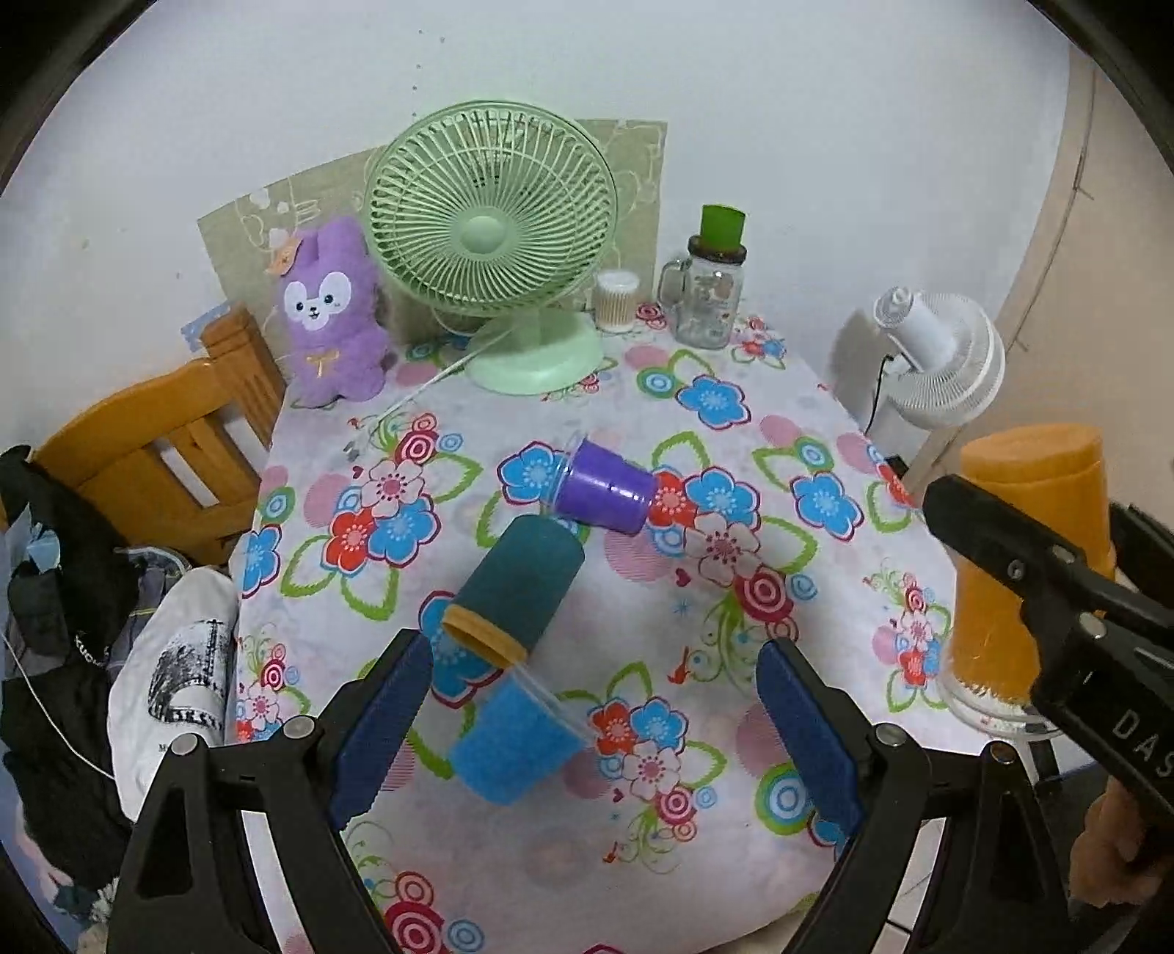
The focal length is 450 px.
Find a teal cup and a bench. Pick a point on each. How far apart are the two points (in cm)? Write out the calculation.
Teal cup: pixel (514, 580), depth: about 30.8 cm
Bench: pixel (734, 412), depth: about 48.6 cm
Offset across the image: about 27.0 cm
Depth offset = 48.6 - 30.8 = 17.8 cm
Distance = sqrt(offset across the image^2 + depth offset^2) = sqrt(27.0^2 + 17.8^2) = 32.3 cm
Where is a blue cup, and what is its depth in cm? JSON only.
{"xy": [514, 749], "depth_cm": 23.5}
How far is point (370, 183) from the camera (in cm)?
26.2
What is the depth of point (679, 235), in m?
0.552
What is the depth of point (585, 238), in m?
0.328
